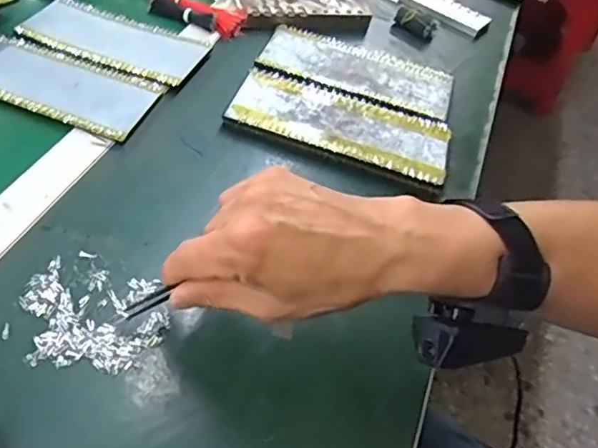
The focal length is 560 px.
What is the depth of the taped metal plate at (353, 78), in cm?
59.6
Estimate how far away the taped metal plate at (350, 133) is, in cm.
52.5
